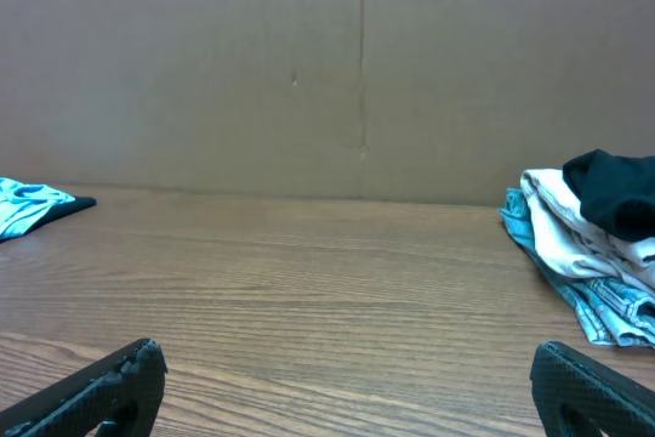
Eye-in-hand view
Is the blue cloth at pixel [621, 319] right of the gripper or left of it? right
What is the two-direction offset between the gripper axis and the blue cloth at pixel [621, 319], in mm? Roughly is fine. 230 right; 144 down
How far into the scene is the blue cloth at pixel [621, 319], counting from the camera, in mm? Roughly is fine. 328
